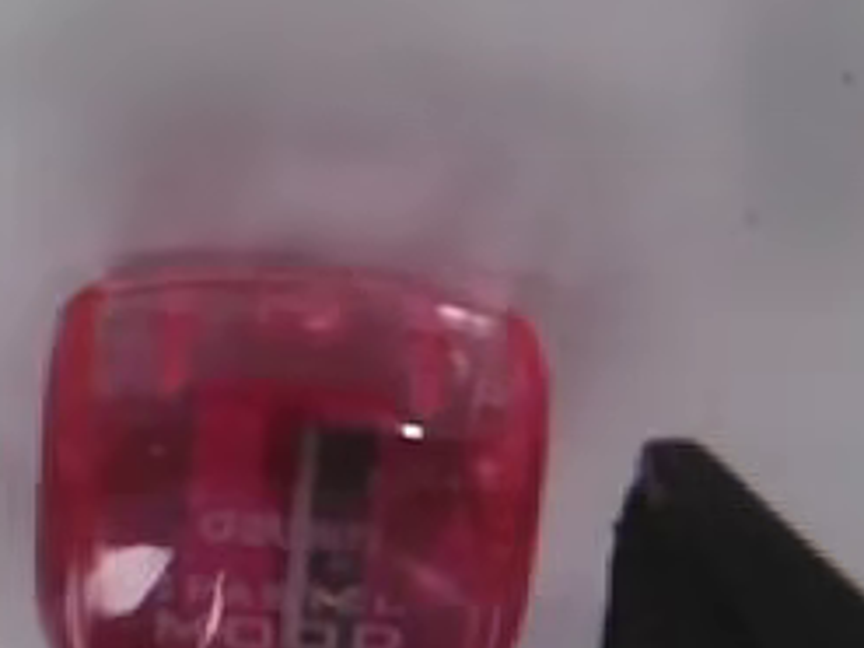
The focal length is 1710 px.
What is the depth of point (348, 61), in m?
0.127
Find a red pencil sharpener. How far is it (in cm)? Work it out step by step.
Pixel: (292, 527)
Endpoints: (35, 517), (537, 552)
Span in pixels = √((537 − 35)² + (552 − 517)²) = 503 px
Actual span ≈ 3.7 cm
Distance = focal length × actual span / span in pixels = 1710 × 3.7 / 503 = 12.6 cm
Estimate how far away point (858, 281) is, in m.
0.133
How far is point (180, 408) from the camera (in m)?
0.120
